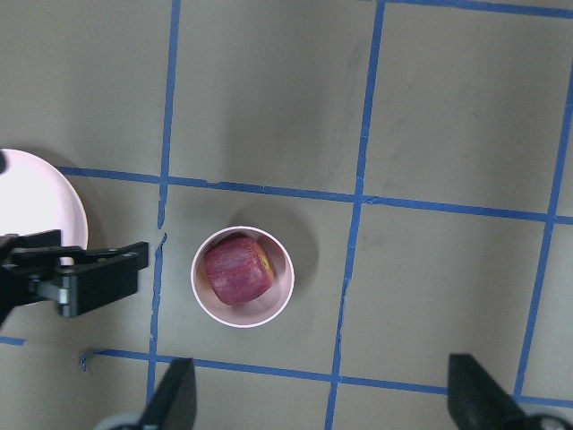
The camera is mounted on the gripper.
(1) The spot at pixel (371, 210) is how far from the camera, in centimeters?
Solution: around 51.6 cm
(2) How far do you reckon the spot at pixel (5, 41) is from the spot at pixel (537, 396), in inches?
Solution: around 31.9 in
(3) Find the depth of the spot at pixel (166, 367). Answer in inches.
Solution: around 21.9 in
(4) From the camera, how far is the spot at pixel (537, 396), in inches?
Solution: around 21.2 in
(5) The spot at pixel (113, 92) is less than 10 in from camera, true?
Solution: no
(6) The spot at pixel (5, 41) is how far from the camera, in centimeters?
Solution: around 50.7 cm
